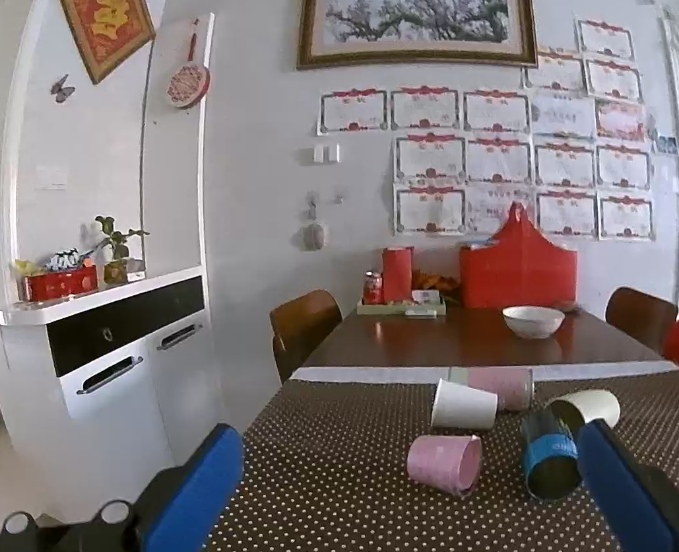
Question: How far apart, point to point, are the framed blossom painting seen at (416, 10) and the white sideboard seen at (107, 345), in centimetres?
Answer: Approximately 172 cm.

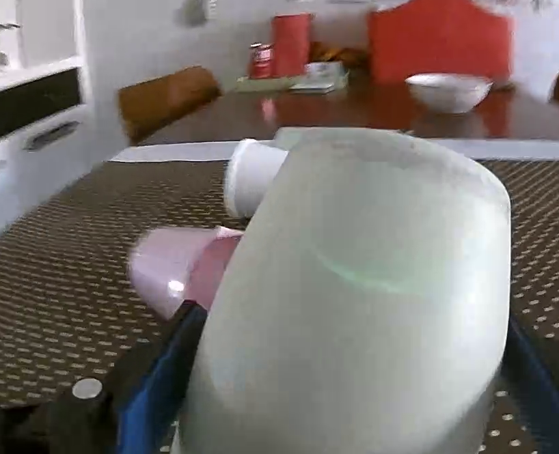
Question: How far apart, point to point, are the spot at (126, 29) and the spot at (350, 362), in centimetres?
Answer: Approximately 162 cm.

